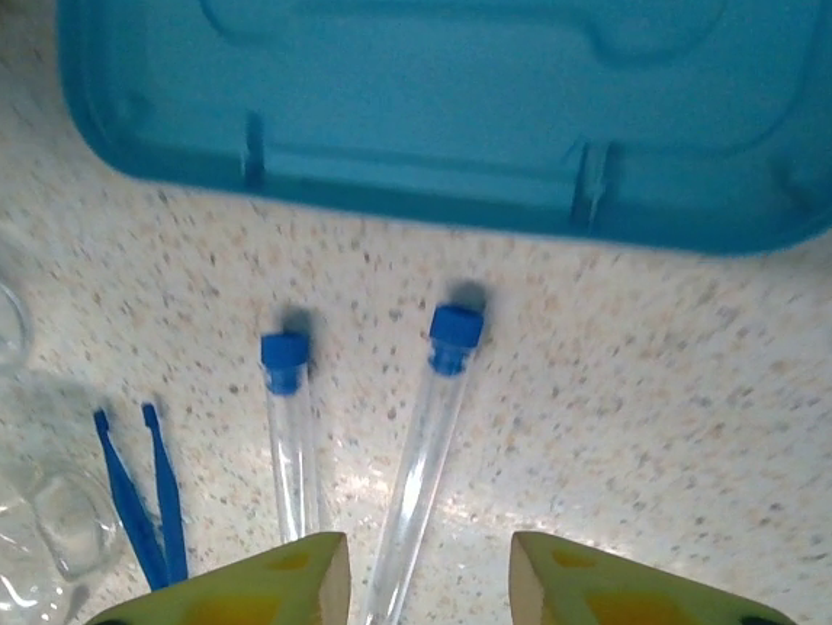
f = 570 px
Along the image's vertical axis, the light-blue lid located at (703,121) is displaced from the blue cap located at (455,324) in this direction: up.
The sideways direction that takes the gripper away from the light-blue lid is left.
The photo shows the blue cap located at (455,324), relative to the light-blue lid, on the left.
